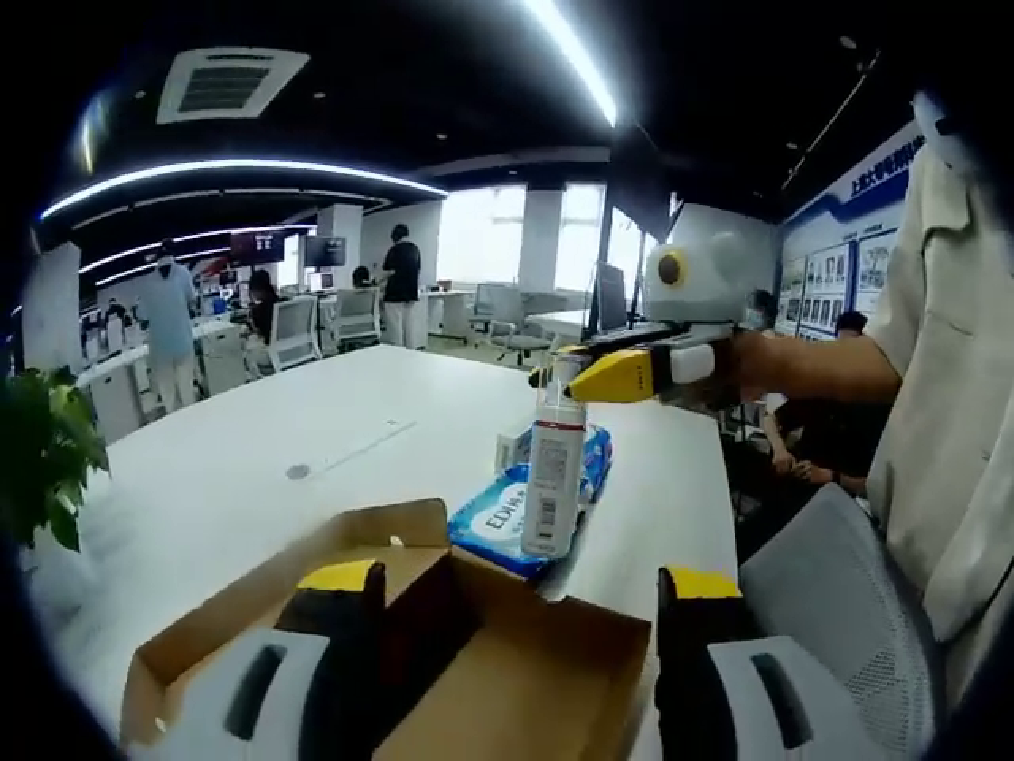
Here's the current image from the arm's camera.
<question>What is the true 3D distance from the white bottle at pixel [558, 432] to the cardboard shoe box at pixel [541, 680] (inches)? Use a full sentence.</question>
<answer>The white bottle at pixel [558, 432] and the cardboard shoe box at pixel [541, 680] are 7.9in apart.</answer>
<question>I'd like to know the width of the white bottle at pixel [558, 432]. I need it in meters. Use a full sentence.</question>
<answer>Measured across, the white bottle at pixel [558, 432] comes to 0.028m.</answer>
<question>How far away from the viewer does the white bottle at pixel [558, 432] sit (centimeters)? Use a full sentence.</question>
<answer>The estimated depth of the white bottle at pixel [558, 432] from the camera is 17.6cm.</answer>
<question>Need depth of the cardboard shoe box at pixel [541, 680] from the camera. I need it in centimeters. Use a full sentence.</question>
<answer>The camera is separated from the cardboard shoe box at pixel [541, 680] by 20.1cm.</answer>
